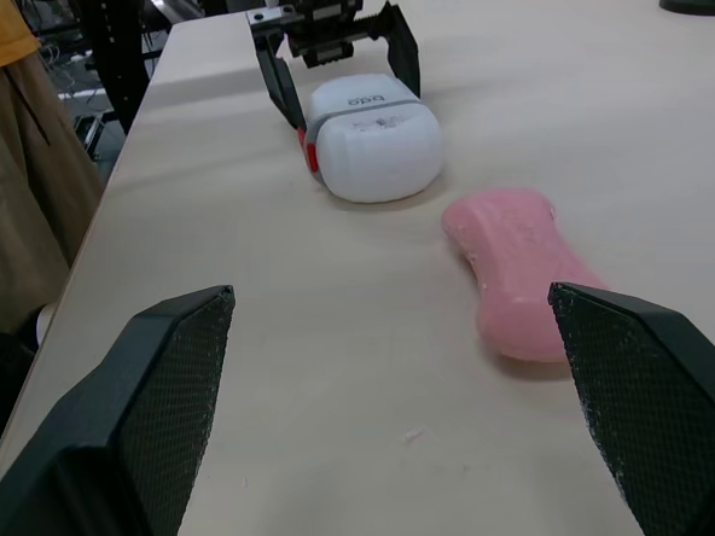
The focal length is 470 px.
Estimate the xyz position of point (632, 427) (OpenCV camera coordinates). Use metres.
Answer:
(0.044, 0.025, 0.075)

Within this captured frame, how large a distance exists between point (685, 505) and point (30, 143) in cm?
91.1

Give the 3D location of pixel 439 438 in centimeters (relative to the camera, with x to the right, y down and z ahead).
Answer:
(2.3, 4.8, 13.4)

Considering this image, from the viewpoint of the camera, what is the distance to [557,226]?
0.650 feet

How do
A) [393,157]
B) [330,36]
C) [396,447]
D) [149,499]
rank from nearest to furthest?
[149,499], [396,447], [393,157], [330,36]

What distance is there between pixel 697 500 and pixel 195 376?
0.243 ft

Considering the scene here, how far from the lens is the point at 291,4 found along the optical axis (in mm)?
305

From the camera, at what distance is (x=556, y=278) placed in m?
0.156

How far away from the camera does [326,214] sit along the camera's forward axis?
235mm

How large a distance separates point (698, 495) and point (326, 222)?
184 millimetres

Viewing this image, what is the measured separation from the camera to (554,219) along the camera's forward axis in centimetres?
20.3

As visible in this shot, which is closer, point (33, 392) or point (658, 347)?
point (658, 347)

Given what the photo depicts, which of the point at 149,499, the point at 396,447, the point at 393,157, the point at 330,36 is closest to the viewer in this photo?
the point at 149,499

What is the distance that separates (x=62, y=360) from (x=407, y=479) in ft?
0.466

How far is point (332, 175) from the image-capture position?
0.240 m

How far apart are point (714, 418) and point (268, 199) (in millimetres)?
220

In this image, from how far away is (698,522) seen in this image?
0.202 feet

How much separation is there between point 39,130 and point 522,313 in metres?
0.848

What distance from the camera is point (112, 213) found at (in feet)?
0.873

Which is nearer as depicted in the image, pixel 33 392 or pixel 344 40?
pixel 33 392

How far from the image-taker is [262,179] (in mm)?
271

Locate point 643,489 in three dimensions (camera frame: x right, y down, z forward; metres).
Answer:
(0.044, 0.034, 0.073)
